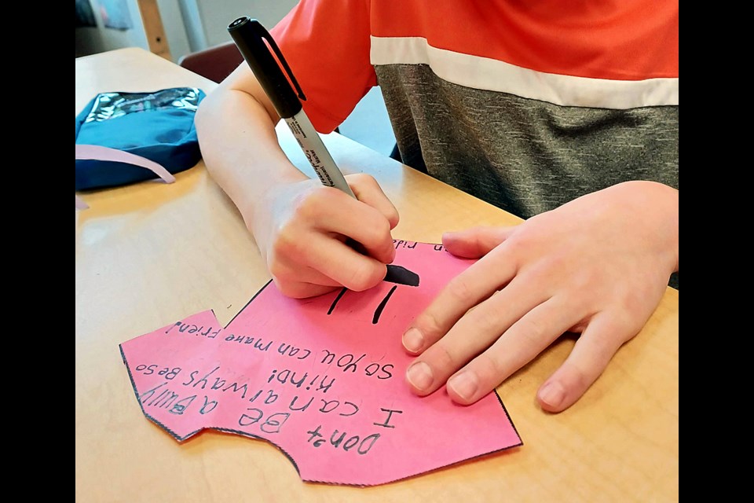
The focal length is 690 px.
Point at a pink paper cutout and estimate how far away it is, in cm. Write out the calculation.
Location: (318, 379)
Edge pixels: (123, 360), (500, 401)
Apparent span = √((500 - 123)² + (401 - 360)²) = 379 px
True span ≈ 16.8 cm
Distance = focal length × true span / apparent span = 690 × 16.8 / 379 = 30.6 cm
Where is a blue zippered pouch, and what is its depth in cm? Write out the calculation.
Location: (137, 134)
Edge pixels: (76, 159), (205, 95)
Apparent span = √((205 - 76)² + (159 - 95)²) = 144 px
True span ≈ 11.0 cm
Distance = focal length × true span / apparent span = 690 × 11.0 / 144 = 52.7 cm
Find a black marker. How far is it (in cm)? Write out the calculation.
Location: (284, 96)
Edge pixels: (239, 17), (352, 196)
Apparent span = √((352 - 239)² + (196 - 17)²) = 212 px
True span ≈ 9.5 cm
Distance = focal length × true span / apparent span = 690 × 9.5 / 212 = 30.9 cm
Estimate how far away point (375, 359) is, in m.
0.313
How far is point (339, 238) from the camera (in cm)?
33.7
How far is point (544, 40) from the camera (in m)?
0.438
